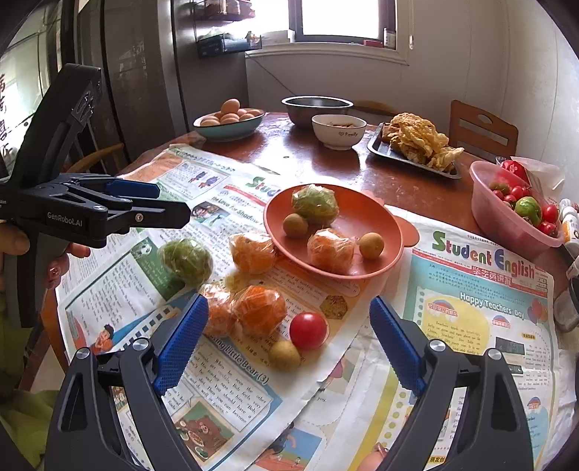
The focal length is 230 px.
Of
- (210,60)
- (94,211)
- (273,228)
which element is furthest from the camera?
(210,60)

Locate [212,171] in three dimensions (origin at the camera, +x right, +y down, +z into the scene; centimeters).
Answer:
(-13.5, -11.3, 37.8)

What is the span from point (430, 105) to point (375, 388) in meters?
1.33

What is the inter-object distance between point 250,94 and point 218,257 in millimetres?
1296

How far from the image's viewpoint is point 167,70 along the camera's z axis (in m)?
0.62

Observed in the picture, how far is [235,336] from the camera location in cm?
17.1

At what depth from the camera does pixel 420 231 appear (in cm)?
25.5

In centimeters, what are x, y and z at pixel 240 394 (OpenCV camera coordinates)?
(-3.6, 11.7, 13.6)

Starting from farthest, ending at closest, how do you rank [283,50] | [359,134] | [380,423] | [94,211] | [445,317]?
1. [283,50]
2. [359,134]
3. [445,317]
4. [380,423]
5. [94,211]

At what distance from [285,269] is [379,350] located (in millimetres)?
117

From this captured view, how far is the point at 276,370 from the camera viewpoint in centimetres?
15.0

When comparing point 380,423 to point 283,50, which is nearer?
point 380,423

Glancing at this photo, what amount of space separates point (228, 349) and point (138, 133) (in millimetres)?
1159

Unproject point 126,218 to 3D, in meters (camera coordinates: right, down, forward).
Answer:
(-0.091, -0.010, 0.103)

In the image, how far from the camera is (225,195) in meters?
0.31

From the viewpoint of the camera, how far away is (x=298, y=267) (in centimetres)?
22.3

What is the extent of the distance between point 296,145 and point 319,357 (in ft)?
1.38

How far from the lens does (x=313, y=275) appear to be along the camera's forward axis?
214 millimetres

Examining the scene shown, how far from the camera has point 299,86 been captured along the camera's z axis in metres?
1.10

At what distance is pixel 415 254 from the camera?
22.9cm

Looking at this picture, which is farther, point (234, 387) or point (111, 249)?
point (111, 249)

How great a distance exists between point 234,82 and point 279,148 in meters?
0.90

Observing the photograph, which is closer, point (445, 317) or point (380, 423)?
point (380, 423)
